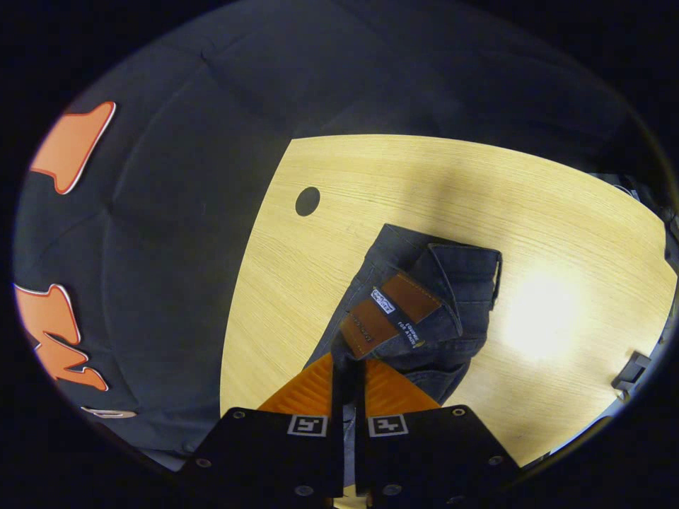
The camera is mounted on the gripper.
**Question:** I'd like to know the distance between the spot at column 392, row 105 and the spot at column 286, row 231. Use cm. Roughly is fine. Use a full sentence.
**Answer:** The estimated distance from the spot at column 286, row 231 to the spot at column 392, row 105 is 50 cm.

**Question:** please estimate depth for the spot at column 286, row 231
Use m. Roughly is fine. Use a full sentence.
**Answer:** From the viewpoint of this photo, the spot at column 286, row 231 is 0.39 m away.

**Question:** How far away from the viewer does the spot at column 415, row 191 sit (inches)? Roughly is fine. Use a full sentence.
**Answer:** The spot at column 415, row 191 lies at roughly 10 in from the camera.

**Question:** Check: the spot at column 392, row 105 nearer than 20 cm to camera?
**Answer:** No.

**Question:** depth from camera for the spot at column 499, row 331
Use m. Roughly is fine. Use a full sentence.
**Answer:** The distance from the camera to the spot at column 499, row 331 is 0.17 m.

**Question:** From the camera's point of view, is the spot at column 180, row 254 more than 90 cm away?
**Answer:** No.

